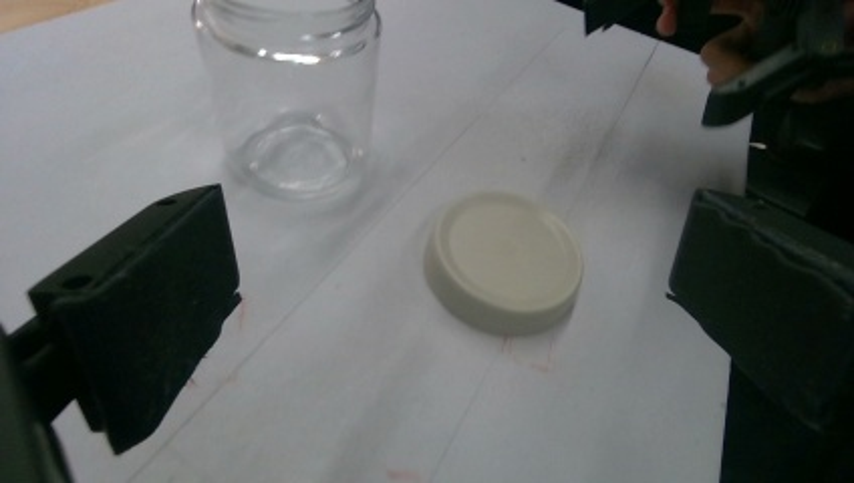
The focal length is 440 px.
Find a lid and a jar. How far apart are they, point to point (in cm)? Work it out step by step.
Lid: at (504, 262), depth ≈ 22.3 cm
Jar: at (287, 95), depth ≈ 20.1 cm
Gap in the image plane ≈ 13.0 cm
Depth gap = 22.3 − 20.1 = 2.2 cm
Distance = √(gap in the image plane² + depth gap²) = √(13.0² + 2.2²) = 13.2 cm
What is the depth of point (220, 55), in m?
0.19
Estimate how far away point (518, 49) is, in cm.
41.5
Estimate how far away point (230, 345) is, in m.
0.19
